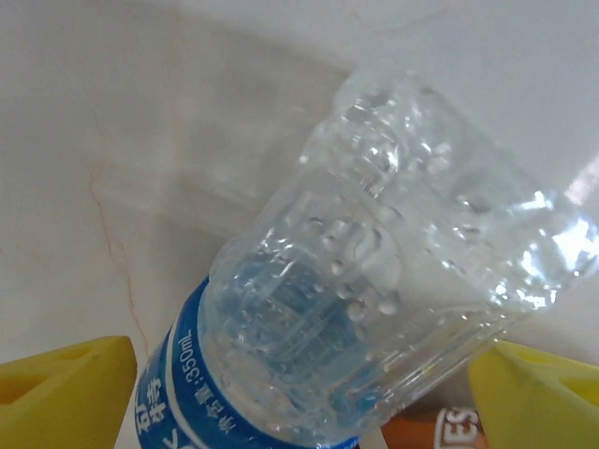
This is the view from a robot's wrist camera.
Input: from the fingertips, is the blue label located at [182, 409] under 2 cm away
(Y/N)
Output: N.
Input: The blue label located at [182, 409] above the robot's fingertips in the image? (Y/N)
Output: N.
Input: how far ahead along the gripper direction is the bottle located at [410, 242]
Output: Roughly 15 mm.
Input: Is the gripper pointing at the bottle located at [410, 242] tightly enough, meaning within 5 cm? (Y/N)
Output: Y.
